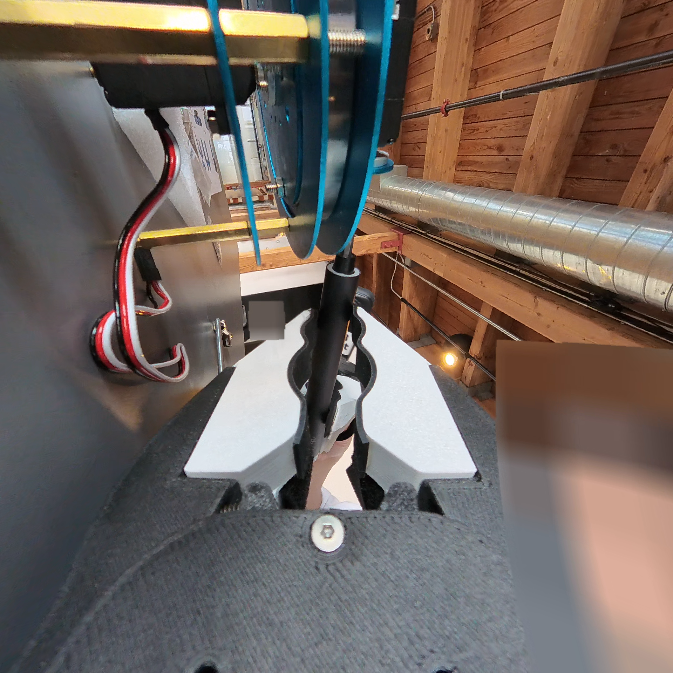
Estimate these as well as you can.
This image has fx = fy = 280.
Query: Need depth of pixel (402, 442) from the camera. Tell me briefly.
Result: Relative to the camera, pixel (402, 442) sits at a depth of 0.071 m.
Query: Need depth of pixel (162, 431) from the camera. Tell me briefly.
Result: Relative to the camera, pixel (162, 431) sits at a depth of 0.075 m.
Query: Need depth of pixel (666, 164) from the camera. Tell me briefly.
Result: Relative to the camera, pixel (666, 164) sits at a depth of 1.303 m.
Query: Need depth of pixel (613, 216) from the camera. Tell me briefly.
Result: Relative to the camera, pixel (613, 216) sits at a depth of 1.296 m.
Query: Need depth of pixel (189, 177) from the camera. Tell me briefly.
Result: Relative to the camera, pixel (189, 177) sits at a depth of 0.227 m.
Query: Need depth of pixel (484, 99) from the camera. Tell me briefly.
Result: Relative to the camera, pixel (484, 99) sits at a depth of 1.817 m.
